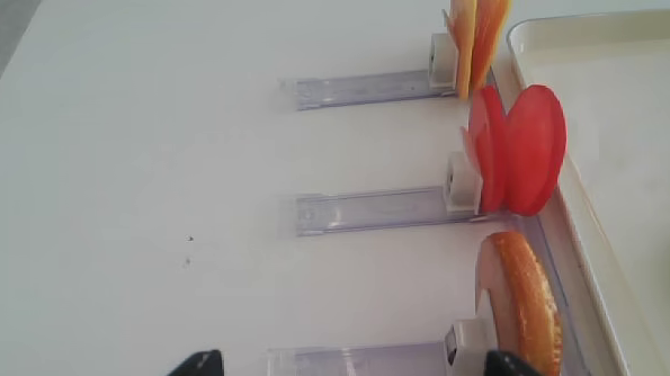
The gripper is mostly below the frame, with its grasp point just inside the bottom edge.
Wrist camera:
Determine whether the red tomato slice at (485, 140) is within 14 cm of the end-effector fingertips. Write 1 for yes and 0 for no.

0

